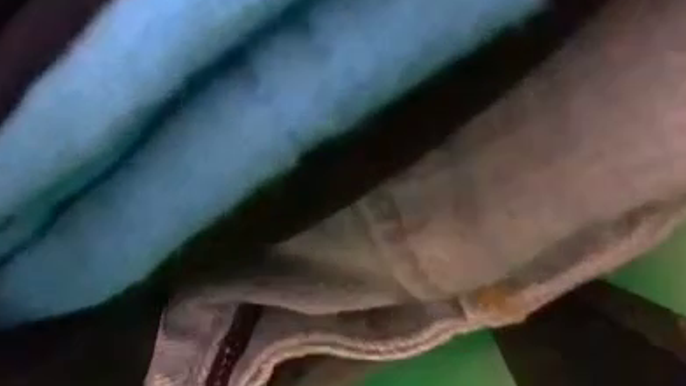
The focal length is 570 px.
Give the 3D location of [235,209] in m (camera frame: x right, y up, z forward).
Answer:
(-0.012, -0.002, 0.065)

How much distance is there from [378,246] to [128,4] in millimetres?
45

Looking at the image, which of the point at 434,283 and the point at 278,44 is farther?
the point at 434,283

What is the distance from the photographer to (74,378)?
5.6cm

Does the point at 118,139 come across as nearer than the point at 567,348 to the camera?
Yes

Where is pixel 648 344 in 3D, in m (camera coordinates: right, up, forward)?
(0.034, -0.017, 0.069)

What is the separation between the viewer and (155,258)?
0.215 ft

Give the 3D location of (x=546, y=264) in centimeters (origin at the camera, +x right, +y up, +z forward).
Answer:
(2.7, -1.0, 8.1)

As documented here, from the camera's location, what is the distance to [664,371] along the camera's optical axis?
66 mm

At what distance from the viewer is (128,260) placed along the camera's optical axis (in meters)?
0.07

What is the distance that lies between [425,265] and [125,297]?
0.04 m

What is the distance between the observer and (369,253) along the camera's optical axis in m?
0.08

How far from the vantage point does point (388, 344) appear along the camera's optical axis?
8.9cm

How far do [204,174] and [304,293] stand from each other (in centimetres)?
2.9

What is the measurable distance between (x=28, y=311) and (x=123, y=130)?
29mm

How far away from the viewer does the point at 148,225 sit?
6.4cm

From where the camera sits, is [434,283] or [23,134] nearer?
[23,134]

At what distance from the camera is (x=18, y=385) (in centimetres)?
4.9

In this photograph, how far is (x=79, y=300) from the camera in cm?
6.7

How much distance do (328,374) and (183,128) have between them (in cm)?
5.9
